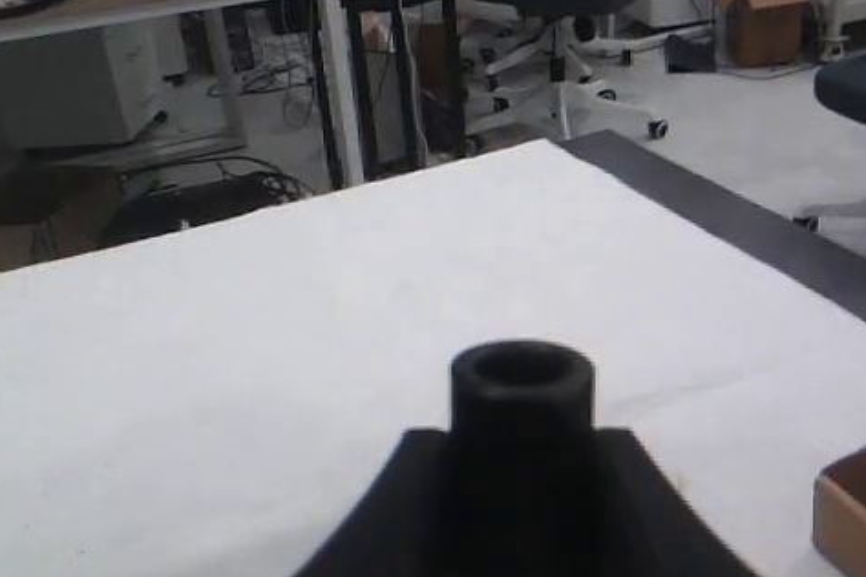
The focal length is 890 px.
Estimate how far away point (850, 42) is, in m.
3.546
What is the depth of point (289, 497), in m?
0.476
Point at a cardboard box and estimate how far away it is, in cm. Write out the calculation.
Pixel: (762, 11)
Edge pixels: (726, 23), (802, 23)
Size in pixels = 802 - 726 = 76 px
Actual size ~ 28.3 cm
Distance from the camera = focal length * actual size / size in pixels = 890 * 28.3 / 76 = 331.4 cm
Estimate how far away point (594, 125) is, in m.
3.042
